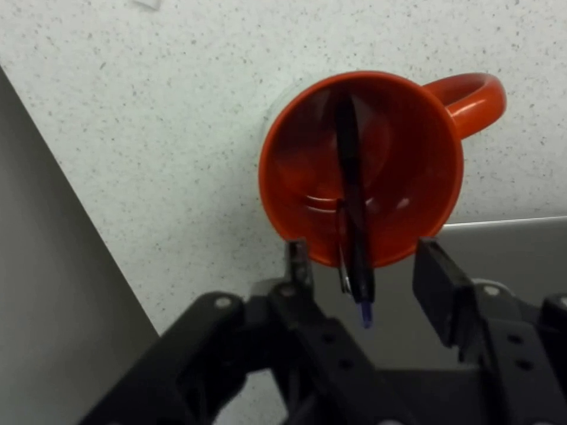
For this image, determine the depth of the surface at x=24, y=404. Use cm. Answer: Roughly 27.1 cm from the viewpoint.
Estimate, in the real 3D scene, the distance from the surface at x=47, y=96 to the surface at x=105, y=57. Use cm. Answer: Around 4.2 cm, point to point.
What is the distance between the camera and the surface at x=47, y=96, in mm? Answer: It's roughly 255 mm from the lens.
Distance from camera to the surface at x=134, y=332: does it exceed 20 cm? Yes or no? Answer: yes
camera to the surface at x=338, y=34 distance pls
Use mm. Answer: It's about 250 mm away.
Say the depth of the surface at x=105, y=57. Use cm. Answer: Approximately 25.0 cm.
